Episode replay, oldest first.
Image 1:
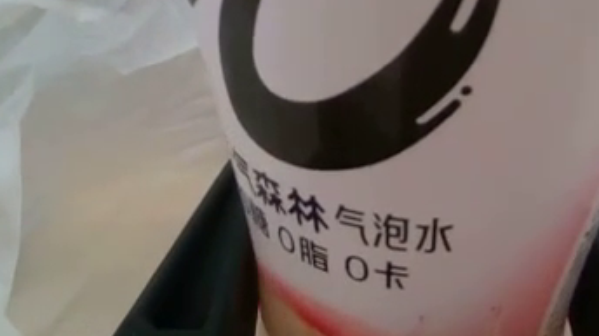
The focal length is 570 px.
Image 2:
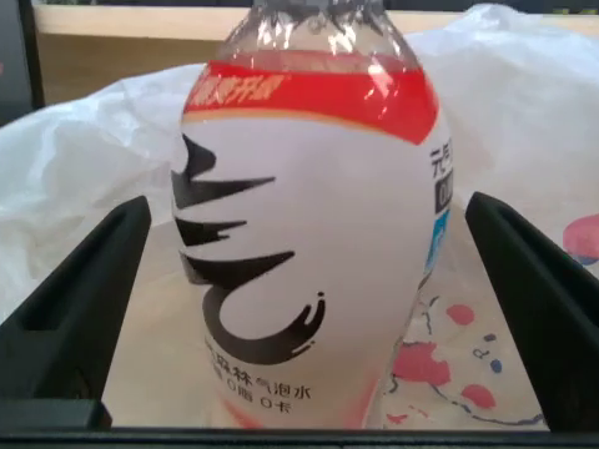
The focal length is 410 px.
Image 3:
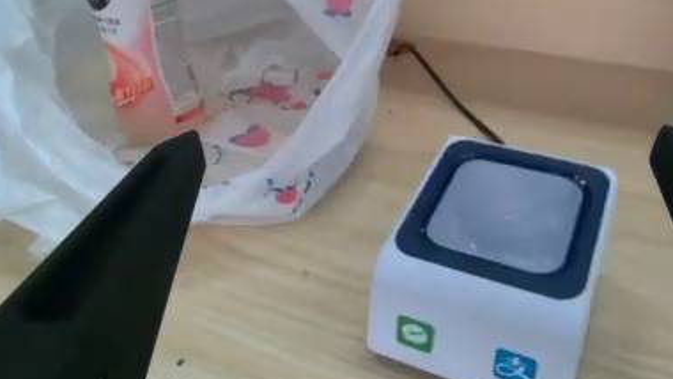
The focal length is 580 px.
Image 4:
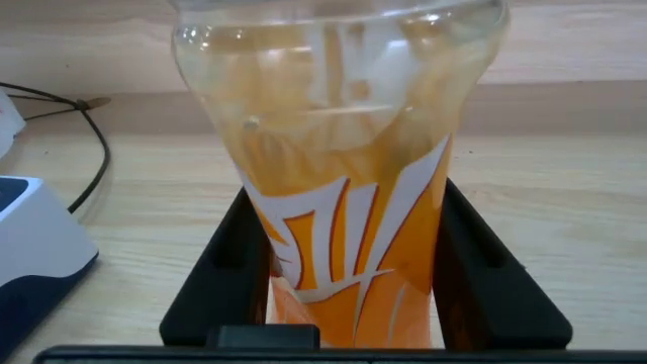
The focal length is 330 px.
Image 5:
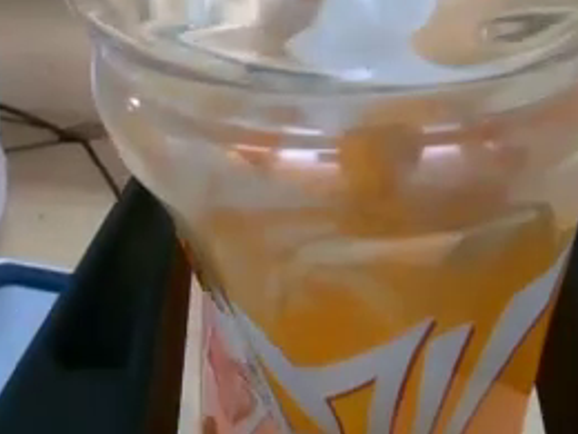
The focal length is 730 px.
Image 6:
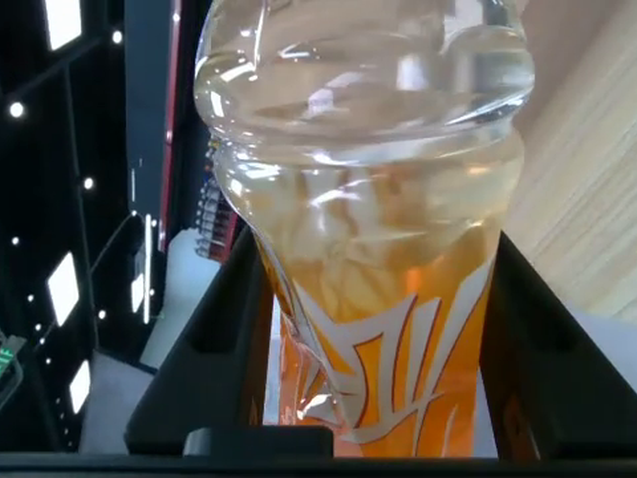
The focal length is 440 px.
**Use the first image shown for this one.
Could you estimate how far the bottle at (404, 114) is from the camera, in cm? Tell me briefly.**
Depth: 5.6 centimeters.

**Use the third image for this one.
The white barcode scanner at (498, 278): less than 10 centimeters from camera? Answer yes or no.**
No

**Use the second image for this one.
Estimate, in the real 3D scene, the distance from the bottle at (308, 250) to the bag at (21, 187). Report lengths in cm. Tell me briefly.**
Best guess: 11.3 centimeters.

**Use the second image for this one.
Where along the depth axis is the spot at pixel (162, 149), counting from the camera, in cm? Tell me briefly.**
17.1 centimeters or so.

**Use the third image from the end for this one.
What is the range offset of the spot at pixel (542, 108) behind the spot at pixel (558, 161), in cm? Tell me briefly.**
It's 6.8 centimeters deeper.

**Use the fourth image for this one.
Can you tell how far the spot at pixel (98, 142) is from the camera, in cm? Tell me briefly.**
Approximately 39.4 centimeters.

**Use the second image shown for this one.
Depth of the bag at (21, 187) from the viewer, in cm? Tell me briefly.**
Maybe 13.4 centimeters.

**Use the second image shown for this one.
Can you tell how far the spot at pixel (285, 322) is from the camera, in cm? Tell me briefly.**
I'd say 8.3 centimeters.

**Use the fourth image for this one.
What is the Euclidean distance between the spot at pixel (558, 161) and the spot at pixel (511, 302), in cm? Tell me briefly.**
My estimate is 26.3 centimeters.

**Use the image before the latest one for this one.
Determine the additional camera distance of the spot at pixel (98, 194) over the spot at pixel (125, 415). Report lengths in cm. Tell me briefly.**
Approximately 47.7 centimeters.

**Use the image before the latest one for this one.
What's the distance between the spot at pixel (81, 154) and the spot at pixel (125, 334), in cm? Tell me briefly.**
55.4 centimeters or so.

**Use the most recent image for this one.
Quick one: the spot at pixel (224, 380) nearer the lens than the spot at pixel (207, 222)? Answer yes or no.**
Yes

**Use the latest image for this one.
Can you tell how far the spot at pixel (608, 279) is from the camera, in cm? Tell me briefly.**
About 21.4 centimeters from the camera.

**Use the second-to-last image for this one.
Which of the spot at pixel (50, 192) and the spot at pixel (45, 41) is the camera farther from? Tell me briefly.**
The spot at pixel (45, 41) is farther.

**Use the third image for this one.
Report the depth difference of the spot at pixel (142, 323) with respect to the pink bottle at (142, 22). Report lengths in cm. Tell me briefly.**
-32.1 centimeters.

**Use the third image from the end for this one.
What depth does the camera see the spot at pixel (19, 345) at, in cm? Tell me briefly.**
18.9 centimeters.

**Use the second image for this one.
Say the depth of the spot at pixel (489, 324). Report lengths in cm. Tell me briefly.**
That's 26.1 centimeters.

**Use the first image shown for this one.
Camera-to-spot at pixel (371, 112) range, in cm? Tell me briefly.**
I'd estimate 5.7 centimeters.

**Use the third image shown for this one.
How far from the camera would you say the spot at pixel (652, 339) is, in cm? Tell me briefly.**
29.4 centimeters from the camera.

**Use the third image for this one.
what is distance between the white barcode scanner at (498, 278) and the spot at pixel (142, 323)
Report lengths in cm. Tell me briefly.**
~18.7 centimeters

